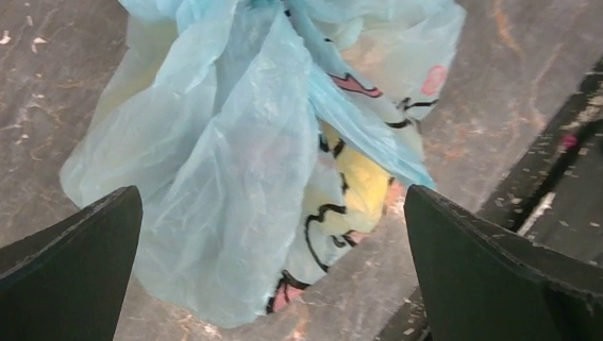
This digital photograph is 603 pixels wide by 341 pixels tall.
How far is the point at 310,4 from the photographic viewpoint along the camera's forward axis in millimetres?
200

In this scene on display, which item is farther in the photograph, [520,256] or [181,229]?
[181,229]

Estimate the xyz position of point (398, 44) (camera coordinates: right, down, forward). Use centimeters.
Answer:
(5.8, -7.6, 27.4)

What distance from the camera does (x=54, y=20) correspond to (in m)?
0.33

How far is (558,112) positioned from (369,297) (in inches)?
8.20

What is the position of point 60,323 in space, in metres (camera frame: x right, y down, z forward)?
(-0.049, 0.031, 0.093)

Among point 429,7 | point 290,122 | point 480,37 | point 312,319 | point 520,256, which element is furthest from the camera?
point 480,37

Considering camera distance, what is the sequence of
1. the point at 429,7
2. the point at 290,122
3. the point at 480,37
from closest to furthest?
the point at 290,122, the point at 429,7, the point at 480,37

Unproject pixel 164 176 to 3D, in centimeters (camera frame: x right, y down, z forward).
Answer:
(-6.1, 0.3, 20.1)

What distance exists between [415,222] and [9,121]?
31.0 cm

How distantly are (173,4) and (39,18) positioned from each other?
211 mm

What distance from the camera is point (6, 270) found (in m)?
0.08

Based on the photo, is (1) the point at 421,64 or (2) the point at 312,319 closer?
(1) the point at 421,64

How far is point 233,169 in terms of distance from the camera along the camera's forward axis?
7.84 inches

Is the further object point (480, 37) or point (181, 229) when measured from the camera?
point (480, 37)

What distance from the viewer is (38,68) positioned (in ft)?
1.07

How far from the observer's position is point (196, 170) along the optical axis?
0.20 m

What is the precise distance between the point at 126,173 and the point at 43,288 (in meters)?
0.12

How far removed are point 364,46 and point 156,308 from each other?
22.8 centimetres

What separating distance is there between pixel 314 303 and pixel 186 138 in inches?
7.55

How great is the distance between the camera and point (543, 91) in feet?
1.20

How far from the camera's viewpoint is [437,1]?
28.6cm

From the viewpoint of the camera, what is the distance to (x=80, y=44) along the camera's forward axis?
33.0 centimetres
